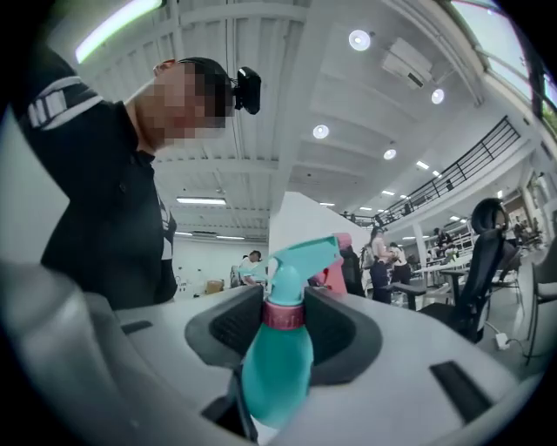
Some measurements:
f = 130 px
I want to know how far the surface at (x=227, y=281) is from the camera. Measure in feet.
Around 15.5 ft.
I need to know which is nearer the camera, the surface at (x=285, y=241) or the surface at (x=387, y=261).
The surface at (x=387, y=261).
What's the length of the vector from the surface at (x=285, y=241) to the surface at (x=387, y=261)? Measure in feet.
Around 7.1 ft.
